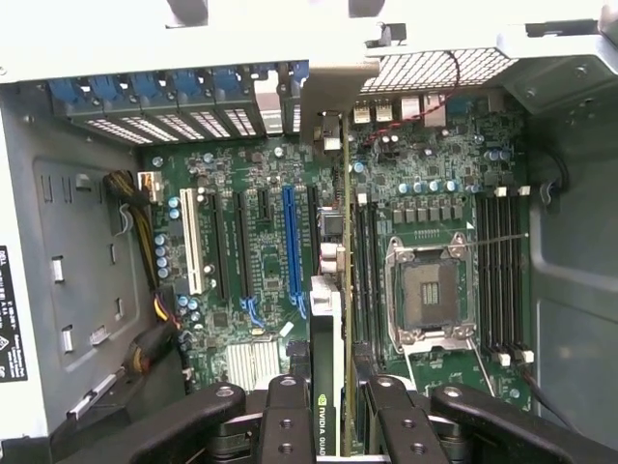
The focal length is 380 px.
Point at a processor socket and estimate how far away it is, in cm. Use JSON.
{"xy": [430, 292], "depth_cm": 33.0}
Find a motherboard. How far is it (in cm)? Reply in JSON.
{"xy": [440, 309], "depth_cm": 33.0}
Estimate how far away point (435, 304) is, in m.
0.330
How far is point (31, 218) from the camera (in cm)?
18.1
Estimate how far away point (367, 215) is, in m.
0.319
